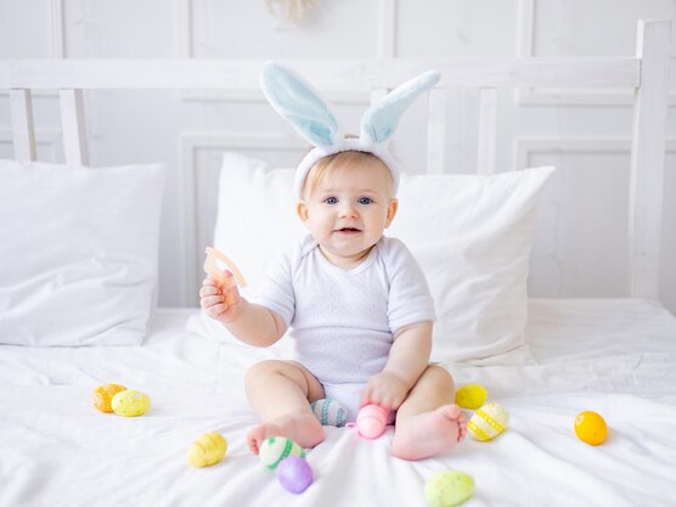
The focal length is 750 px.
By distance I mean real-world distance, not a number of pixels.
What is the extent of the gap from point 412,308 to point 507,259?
1.29ft

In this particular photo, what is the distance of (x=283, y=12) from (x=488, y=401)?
1.27m

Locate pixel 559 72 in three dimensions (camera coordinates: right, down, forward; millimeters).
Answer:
(472, -386, 1596)

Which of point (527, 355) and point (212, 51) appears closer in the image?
point (527, 355)

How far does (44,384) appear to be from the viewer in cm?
122

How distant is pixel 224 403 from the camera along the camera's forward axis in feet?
3.67

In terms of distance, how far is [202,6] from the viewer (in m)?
2.02

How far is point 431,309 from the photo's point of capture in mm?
1120

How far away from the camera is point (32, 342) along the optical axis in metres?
1.42

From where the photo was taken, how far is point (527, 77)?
1605 millimetres

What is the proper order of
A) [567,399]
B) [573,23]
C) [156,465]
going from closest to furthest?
1. [156,465]
2. [567,399]
3. [573,23]

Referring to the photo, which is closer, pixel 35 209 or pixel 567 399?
pixel 567 399

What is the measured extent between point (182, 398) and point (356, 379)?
268 mm

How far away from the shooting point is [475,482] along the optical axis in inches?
32.3

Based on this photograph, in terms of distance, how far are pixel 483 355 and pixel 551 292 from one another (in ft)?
2.93

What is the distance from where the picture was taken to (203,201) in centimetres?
213

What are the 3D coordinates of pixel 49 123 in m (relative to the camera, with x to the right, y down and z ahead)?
(-0.80, -0.36, 2.10)

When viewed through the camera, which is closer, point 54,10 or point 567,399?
point 567,399

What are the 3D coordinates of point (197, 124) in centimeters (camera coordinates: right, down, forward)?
(-39, -36, 209)

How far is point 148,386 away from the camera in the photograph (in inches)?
47.7

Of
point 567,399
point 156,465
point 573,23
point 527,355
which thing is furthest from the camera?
point 573,23

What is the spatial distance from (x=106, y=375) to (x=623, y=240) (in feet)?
4.85

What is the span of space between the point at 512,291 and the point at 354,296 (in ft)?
1.38
